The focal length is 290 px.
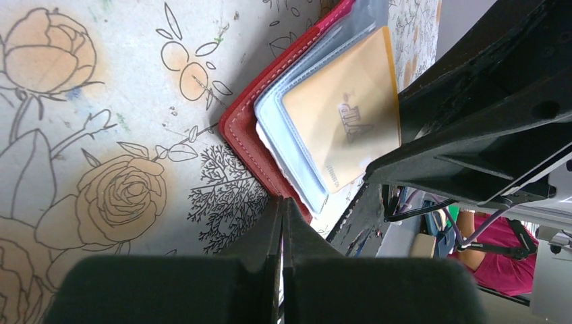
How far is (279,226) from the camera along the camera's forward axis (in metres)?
0.109

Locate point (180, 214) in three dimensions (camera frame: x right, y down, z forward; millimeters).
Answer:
(-37, 17, 101)

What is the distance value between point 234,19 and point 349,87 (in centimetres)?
5.9

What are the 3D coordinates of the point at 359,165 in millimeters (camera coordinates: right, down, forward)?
(42, 0, 170)

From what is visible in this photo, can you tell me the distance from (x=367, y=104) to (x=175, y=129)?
3.75 inches

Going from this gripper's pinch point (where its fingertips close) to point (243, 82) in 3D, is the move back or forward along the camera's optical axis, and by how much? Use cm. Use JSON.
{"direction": "back", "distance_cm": 3.3}

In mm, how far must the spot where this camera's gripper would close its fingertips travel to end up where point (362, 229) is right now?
174

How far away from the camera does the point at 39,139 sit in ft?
0.210

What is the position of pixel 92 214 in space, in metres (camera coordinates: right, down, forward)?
(-0.052, 0.013, 0.076)

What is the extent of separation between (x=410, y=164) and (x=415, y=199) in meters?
0.314

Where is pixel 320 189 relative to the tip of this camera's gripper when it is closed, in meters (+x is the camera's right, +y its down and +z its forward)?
(0.020, -0.005, 0.014)

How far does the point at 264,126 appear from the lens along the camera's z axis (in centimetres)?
11.6

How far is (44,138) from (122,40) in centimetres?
3.1

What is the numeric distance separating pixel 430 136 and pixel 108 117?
0.134m

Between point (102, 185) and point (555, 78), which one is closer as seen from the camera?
point (102, 185)

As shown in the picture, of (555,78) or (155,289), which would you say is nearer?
(155,289)

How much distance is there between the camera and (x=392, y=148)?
17.8 cm

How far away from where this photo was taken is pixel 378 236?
1.115ft

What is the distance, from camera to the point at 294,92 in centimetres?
12.1

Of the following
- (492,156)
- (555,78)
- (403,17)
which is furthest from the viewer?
(403,17)

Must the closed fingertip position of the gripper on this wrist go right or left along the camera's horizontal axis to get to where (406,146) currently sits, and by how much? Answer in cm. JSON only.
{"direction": "right", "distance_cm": 6.1}

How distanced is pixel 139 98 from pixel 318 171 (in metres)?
0.095

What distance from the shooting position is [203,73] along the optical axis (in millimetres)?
99

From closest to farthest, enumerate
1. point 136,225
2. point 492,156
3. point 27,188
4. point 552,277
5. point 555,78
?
point 27,188
point 136,225
point 555,78
point 492,156
point 552,277

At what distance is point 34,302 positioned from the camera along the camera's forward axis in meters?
0.068

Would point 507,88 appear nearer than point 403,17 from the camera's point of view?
Yes

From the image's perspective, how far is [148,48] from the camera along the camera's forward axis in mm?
81
